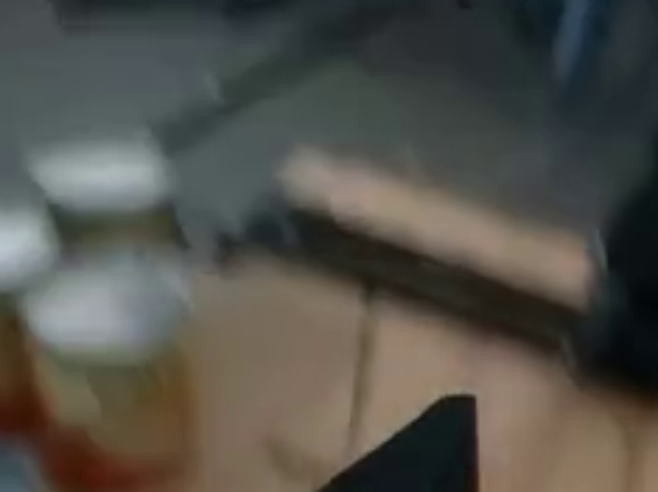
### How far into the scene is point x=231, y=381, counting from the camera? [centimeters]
52.0cm

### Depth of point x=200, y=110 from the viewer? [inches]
118.8in

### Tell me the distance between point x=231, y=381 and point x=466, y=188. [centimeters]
234.6cm

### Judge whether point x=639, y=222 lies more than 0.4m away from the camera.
yes

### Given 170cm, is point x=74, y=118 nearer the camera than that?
no

